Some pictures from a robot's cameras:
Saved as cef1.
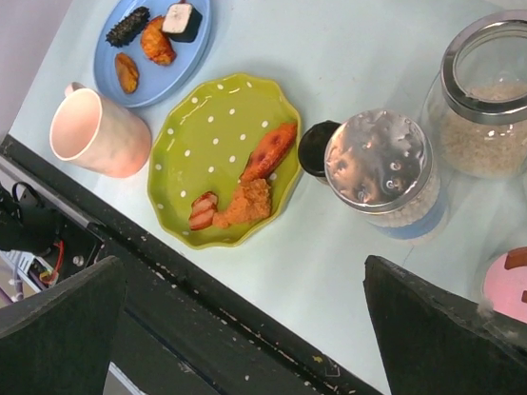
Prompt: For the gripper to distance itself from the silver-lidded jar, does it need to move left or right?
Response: Left

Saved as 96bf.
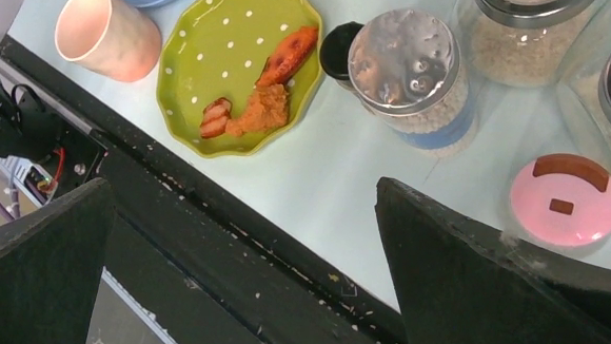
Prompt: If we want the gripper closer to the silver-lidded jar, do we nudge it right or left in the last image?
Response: Right

